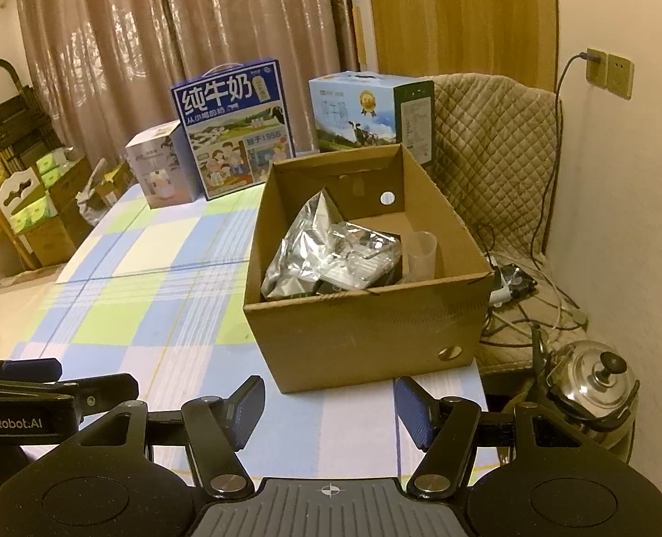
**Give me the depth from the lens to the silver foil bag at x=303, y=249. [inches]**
I'd say 16.0 inches.

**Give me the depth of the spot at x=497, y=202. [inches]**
I'd say 35.0 inches.

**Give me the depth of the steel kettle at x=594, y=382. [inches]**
I'd say 17.4 inches.

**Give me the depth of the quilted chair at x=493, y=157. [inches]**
I'd say 32.3 inches.

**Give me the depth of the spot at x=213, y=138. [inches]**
I'd say 26.9 inches.

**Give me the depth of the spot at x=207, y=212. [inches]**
I'd say 28.4 inches.

